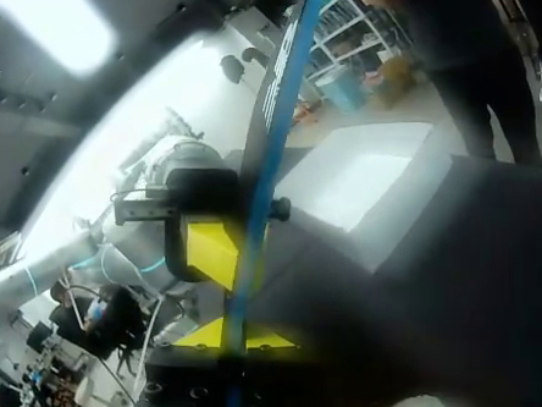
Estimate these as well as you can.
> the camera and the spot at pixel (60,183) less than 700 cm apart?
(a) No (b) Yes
(b)
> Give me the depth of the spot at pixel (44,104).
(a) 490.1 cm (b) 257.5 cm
(b)
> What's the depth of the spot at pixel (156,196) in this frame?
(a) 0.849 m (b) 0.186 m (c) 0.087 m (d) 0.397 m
(b)
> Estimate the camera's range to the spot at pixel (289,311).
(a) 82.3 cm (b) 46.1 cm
(b)
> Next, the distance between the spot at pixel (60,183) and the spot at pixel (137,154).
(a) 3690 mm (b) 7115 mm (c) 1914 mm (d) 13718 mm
(a)
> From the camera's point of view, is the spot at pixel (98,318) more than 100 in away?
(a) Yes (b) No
(b)
